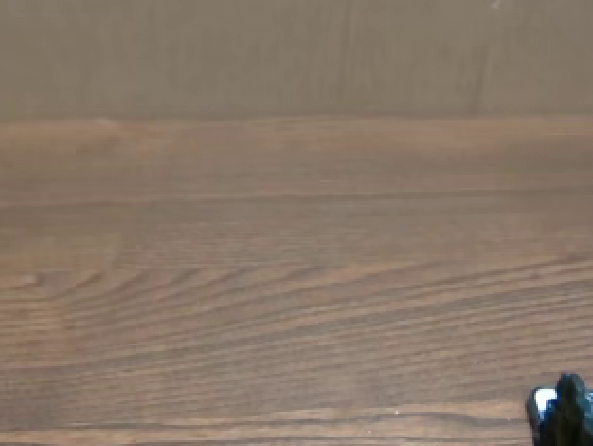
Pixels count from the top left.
Of the point at <510, 221> and the point at <531, 323>, which one is farther from the camera? Answer in a sentence.
Answer: Looking at the point at <531, 323> and the point at <510, 221>, the one further back is the point at <510, 221>.
Of the point at <226, 445> and the point at <368, 367>, which one is farther from the camera? Answer in a sentence.
Answer: Looking at the point at <368, 367> and the point at <226, 445>, the one further back is the point at <368, 367>.
Of the point at <122, 243> and the point at <95, 179>, which one is farther from the camera? Answer in a sentence.
Answer: Looking at the point at <95, 179> and the point at <122, 243>, the one further back is the point at <95, 179>.
